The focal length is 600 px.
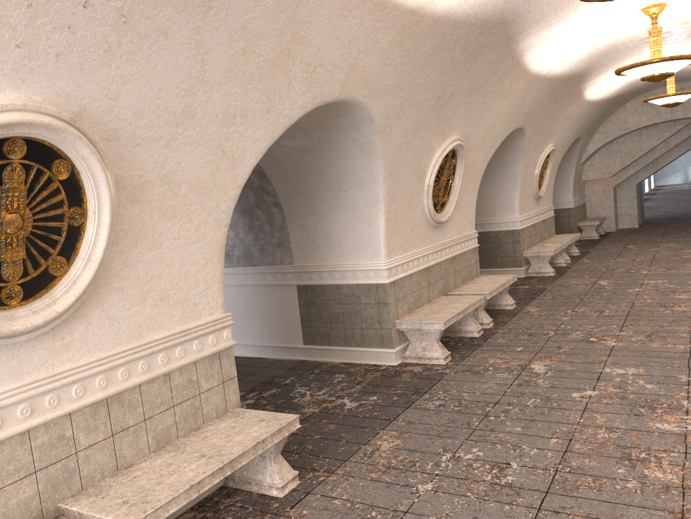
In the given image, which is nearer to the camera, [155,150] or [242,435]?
[155,150]

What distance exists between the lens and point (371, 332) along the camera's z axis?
7116 millimetres

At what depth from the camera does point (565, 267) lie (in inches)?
504

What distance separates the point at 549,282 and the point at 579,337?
401 centimetres

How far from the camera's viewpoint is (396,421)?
209 inches

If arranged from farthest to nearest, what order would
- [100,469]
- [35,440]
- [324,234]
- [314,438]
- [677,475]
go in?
1. [324,234]
2. [314,438]
3. [677,475]
4. [100,469]
5. [35,440]

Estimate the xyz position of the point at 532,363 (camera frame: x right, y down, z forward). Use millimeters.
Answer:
(2033, 1132, 6498)

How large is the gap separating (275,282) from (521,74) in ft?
14.6

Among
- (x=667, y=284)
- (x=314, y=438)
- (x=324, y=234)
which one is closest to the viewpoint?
(x=314, y=438)

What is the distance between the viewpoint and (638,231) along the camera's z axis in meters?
18.0

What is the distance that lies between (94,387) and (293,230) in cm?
413

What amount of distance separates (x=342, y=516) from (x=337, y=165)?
12.8 feet

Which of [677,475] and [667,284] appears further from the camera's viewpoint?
[667,284]

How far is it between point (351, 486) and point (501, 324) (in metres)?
4.78

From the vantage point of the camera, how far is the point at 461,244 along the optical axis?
9093 millimetres

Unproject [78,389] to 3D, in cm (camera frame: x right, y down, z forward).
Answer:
(-155, 75, 347)

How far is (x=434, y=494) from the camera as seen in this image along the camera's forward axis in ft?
13.1

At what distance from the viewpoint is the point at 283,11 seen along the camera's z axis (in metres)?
3.87

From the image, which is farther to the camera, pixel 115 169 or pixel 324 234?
pixel 324 234

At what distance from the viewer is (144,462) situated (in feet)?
12.3

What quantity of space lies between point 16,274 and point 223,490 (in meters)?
2.20

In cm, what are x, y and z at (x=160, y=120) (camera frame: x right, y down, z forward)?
(-112, -84, 361)

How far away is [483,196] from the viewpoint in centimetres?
1227
